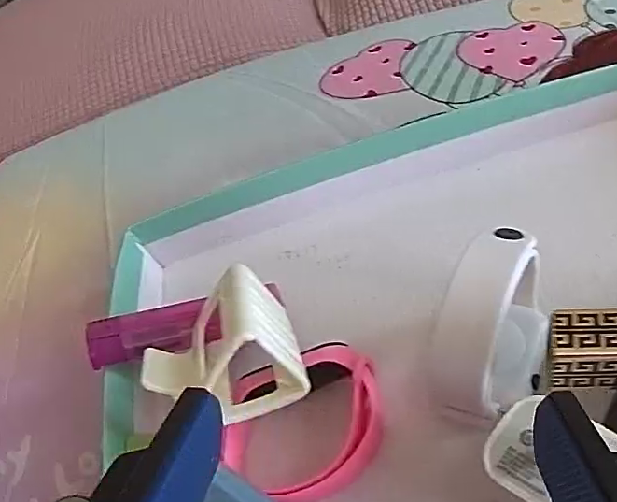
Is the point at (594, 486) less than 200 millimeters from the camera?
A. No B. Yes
B
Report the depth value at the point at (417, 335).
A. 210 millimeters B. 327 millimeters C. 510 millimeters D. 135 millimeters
A
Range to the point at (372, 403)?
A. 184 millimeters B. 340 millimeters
A
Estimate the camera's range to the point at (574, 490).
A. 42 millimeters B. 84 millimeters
B
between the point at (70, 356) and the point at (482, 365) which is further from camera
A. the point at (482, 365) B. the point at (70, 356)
B
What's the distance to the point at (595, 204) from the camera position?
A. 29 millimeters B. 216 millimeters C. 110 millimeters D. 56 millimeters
B
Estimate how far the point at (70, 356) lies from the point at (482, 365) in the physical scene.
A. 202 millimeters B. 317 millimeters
A
